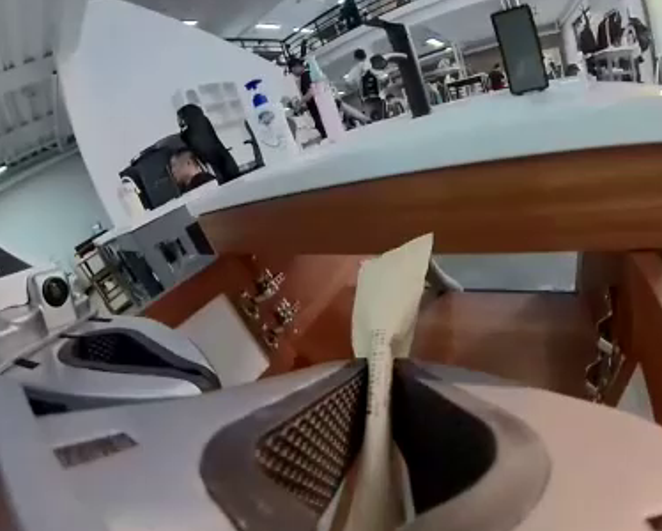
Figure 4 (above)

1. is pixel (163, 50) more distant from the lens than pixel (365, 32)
No.
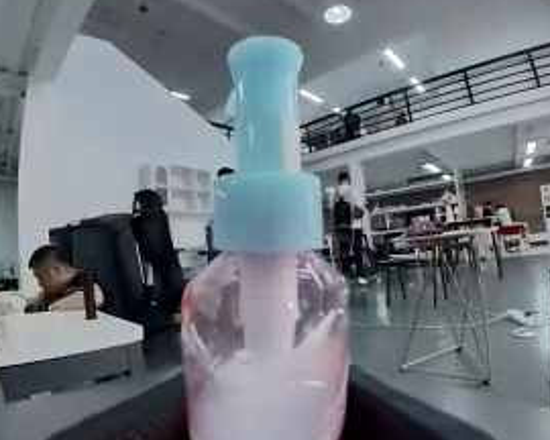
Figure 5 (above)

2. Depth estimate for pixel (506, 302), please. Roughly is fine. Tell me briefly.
Roughly 7 feet.
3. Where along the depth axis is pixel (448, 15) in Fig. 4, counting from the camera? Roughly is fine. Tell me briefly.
About 12 feet from the camera.
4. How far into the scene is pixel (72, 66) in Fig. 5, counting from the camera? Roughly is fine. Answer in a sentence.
Its depth is about 10 feet.
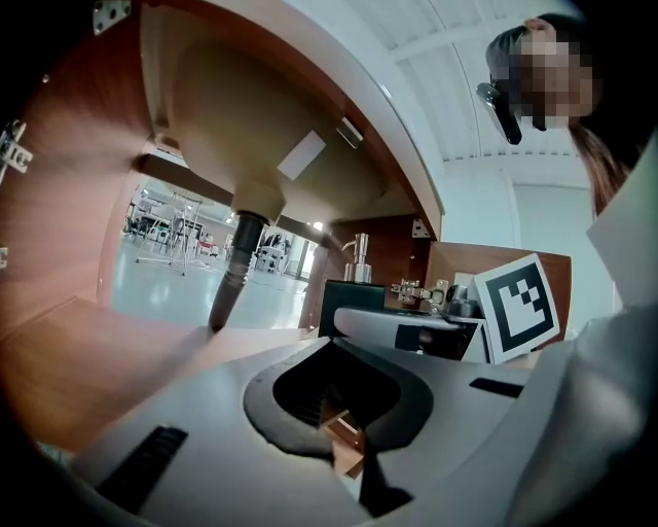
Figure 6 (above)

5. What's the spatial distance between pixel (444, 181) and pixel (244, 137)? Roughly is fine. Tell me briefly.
About 10 feet apart.
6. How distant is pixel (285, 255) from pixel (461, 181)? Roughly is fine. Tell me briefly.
Around 17 feet.
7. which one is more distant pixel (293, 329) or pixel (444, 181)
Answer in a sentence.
Pixel (444, 181) sits farther back.
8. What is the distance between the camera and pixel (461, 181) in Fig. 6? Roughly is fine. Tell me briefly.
About 6 feet.
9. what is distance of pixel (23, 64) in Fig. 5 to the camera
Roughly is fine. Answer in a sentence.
Its depth is about 8 feet.
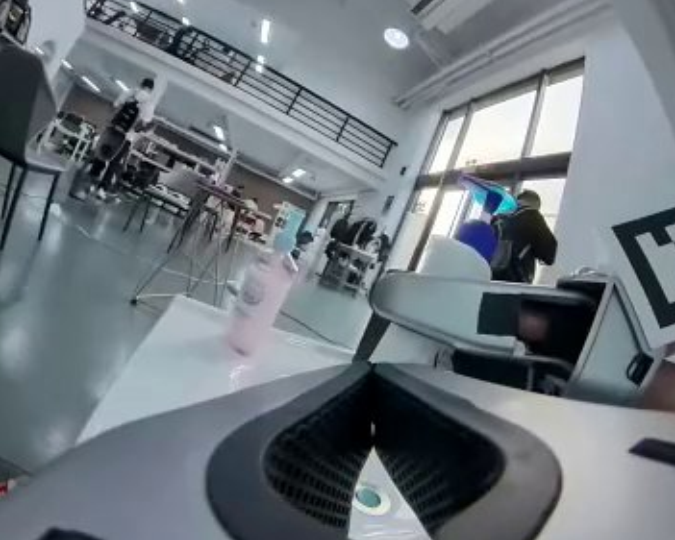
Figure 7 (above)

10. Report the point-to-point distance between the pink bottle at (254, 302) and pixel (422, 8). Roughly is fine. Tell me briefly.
Looks like 17 feet.
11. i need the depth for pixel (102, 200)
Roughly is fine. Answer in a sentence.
Its depth is about 10 feet.
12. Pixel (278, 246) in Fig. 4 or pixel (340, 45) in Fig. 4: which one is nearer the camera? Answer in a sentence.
Pretty sure it's pixel (278, 246) in Fig. 4.
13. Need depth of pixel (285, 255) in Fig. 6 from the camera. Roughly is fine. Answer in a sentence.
The depth is 17 feet.
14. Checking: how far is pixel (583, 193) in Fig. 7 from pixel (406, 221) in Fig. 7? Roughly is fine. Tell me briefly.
Looks like 11 feet.
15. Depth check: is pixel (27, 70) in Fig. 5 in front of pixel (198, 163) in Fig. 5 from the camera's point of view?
Yes.
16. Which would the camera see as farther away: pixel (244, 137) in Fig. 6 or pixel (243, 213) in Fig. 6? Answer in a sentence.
Pixel (243, 213) in Fig. 6 is further.
